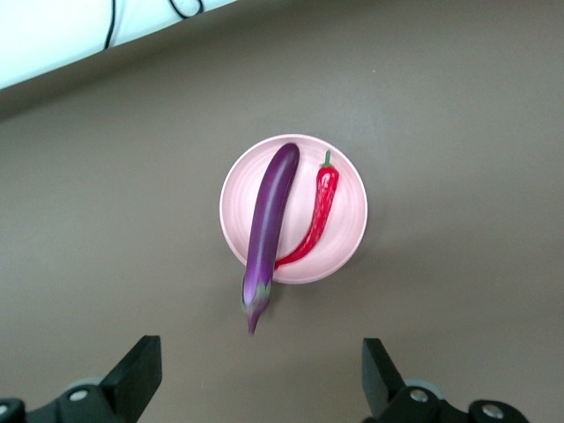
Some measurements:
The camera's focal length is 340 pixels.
what's the side-to-side gap from the fingers to the red chili pepper
(in mm) Roughly is fine. Right 66 mm.
Side offset from my fingertips to the pink plate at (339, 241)? (in mm) Roughly is fine. Right 85 mm.
In the wrist camera image, does the gripper need to move up or down to point straight at the red chili pepper? Up.
Find the gripper-frame vertical offset from the pointing axis to the purple eggplant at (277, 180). (in mm) Roughly is fine. Up 83 mm.
How far to go forward till I'm level with the pink plate? (in mm) Roughly is fine. 304 mm.
what is distance of the red chili pepper to the camera
(in mm) Roughly is fine. 446 mm.
